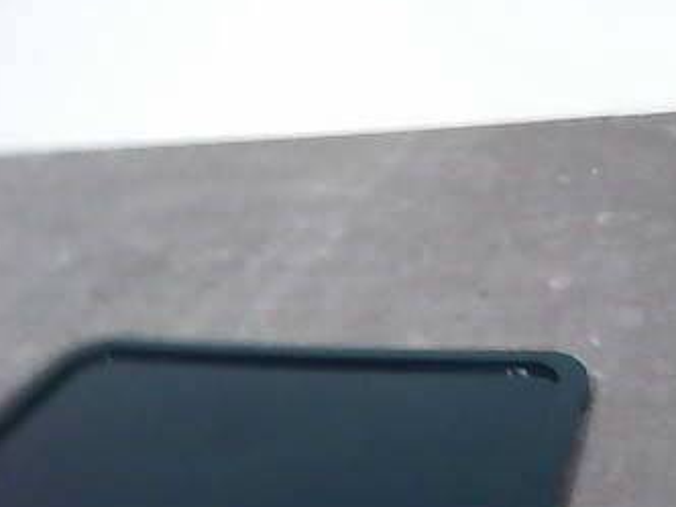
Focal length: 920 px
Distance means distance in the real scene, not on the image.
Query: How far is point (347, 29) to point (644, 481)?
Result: approx 50.7cm
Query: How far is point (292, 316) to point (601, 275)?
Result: approx 16.3cm
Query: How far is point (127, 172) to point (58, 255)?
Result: approx 16.0cm
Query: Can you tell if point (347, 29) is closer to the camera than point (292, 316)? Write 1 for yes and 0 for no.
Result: 0
